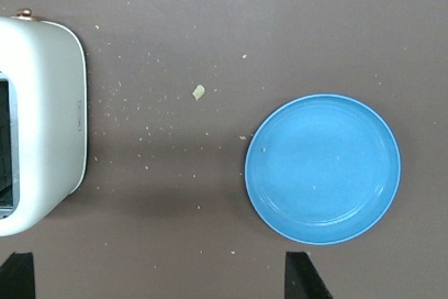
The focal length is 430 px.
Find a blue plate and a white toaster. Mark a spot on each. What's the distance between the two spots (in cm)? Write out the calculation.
Blue plate: at (322, 161), depth ≈ 55.9 cm
White toaster: at (20, 68), depth ≈ 40.2 cm
Gap across the image ≈ 35.3 cm
Depth gap = 55.9 − 40.2 = 15.7 cm
Distance = √(gap across the image² + depth gap²) = √(35.3² + 15.7²) = 38.6 cm
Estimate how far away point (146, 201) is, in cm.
57.9
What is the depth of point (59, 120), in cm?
45.6
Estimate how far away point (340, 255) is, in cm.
57.7
